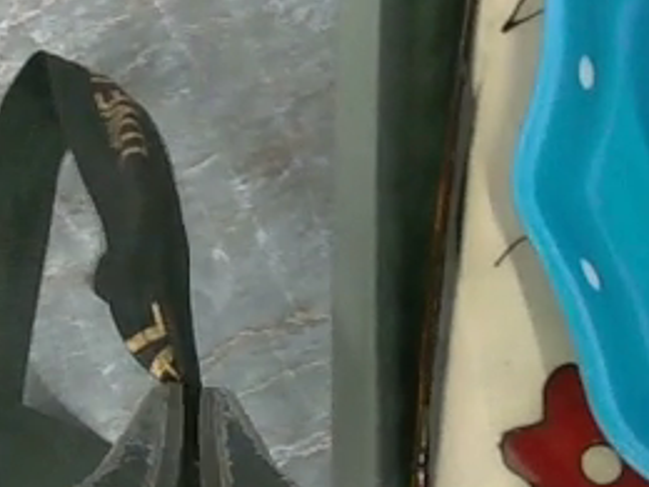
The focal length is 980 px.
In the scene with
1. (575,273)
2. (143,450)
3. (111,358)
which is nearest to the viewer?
(143,450)

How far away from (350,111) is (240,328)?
0.079 metres

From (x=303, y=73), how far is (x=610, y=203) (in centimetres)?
9.5

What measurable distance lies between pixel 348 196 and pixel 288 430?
8.0cm

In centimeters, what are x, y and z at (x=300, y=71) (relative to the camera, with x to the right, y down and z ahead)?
(-0.7, -4.6, 26.6)

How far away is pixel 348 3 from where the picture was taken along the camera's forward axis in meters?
0.205

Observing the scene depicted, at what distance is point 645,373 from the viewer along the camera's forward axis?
0.196 metres

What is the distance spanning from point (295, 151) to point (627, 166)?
88 mm

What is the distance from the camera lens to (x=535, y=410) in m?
0.214

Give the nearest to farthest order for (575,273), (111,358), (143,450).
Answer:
(143,450) < (575,273) < (111,358)

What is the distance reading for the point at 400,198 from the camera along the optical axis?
0.211 metres

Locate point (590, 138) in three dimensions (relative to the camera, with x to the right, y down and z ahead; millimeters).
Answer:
(54, -21, 210)

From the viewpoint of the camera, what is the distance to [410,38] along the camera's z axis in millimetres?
219

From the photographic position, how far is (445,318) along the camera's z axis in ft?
0.712

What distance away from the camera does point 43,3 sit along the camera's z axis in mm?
278

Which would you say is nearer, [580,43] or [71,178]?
[580,43]

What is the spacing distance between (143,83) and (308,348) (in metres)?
0.087

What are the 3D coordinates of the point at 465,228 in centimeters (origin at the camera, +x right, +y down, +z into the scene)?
(3.0, -0.3, 21.9)

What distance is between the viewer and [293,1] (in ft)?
0.886

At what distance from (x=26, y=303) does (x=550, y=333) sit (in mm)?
138

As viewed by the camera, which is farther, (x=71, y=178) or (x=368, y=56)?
(x=71, y=178)

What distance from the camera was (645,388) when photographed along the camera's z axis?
19.5 centimetres

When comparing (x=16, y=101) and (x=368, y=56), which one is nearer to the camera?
(x=368, y=56)
